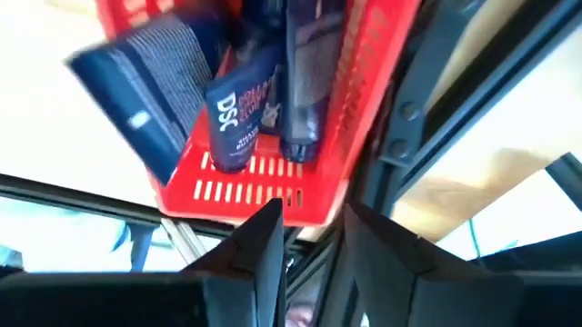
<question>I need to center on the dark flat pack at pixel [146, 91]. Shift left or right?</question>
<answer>Left</answer>
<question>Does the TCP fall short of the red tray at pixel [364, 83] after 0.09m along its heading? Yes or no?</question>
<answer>No</answer>
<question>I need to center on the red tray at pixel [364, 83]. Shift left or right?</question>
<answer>Right</answer>
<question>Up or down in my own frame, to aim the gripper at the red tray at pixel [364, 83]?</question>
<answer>Up</answer>
